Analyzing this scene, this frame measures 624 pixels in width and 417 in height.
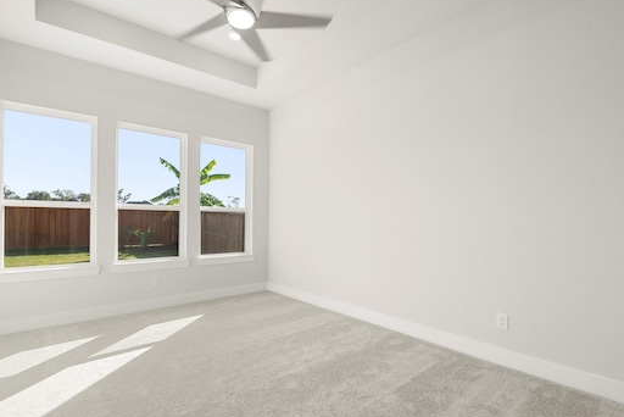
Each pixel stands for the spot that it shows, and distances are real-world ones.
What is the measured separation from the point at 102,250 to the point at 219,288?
154 cm

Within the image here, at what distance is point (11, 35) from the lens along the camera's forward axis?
307cm

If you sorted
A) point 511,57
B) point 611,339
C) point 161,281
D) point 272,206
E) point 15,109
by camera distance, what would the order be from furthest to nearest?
point 272,206
point 161,281
point 15,109
point 511,57
point 611,339

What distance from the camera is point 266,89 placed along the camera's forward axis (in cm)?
441

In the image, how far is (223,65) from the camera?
404 cm

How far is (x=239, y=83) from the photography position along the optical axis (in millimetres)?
4182

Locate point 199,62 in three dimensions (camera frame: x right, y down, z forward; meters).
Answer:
(-1.30, -1.66, 3.82)

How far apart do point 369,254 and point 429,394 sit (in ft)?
5.61

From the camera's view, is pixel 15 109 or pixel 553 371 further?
pixel 15 109

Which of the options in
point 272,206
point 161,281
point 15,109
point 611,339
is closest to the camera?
point 611,339

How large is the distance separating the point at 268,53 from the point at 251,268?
2.93 meters

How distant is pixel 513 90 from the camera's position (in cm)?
267

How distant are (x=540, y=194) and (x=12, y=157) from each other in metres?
4.72

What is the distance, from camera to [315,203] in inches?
173

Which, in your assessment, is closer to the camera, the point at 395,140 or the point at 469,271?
the point at 469,271

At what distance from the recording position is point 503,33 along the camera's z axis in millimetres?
2719

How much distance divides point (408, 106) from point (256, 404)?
2911mm

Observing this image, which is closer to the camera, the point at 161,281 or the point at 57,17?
the point at 57,17

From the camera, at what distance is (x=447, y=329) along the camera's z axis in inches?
117

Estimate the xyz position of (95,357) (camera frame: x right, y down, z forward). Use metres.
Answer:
(-1.71, 1.18, 2.51)

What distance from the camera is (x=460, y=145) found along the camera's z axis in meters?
2.97

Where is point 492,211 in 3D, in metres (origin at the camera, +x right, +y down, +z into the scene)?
(1.46, 0.03, 2.74)

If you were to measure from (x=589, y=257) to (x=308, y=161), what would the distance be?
3083 mm
